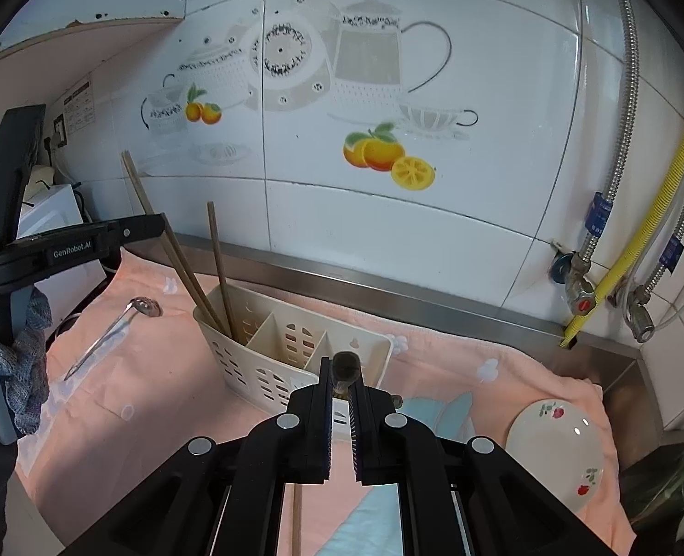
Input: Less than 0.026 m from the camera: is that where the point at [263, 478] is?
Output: Nope
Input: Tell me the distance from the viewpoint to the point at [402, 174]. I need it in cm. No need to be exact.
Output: 28 cm
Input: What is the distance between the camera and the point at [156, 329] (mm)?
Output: 397 mm
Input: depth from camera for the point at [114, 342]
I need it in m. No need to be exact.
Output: 0.36 m
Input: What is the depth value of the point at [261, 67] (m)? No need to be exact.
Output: 0.24 m
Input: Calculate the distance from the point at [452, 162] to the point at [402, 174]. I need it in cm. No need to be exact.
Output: 5 cm
